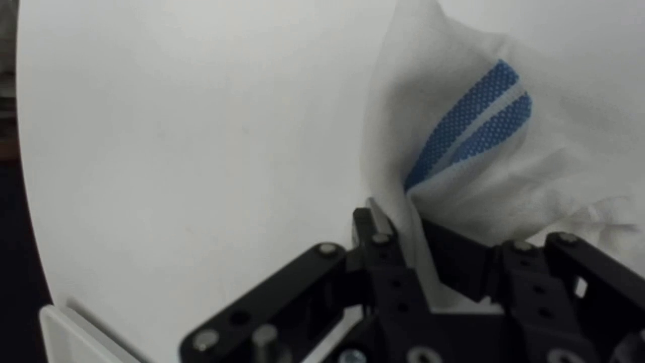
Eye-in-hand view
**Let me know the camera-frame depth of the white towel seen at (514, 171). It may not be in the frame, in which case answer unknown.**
15 cm, roughly.

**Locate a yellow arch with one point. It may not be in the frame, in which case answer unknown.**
unknown

